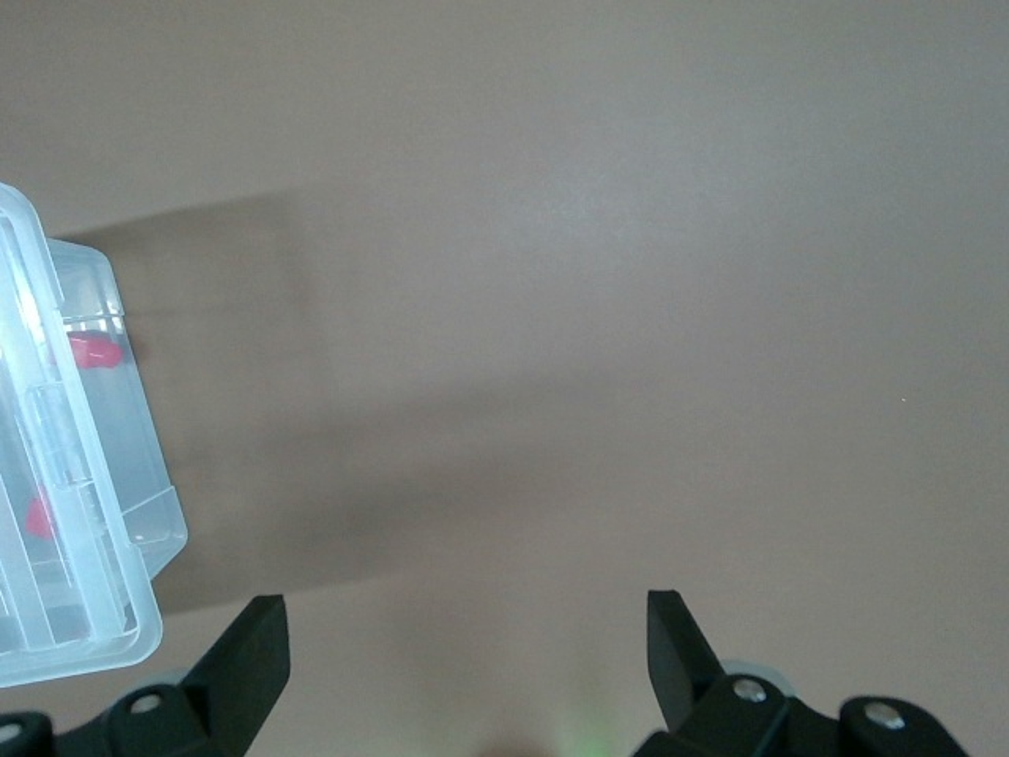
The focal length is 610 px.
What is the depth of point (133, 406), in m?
0.638
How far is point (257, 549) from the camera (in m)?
0.673
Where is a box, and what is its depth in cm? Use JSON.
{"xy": [92, 524], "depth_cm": 49.1}
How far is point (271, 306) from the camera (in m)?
0.630
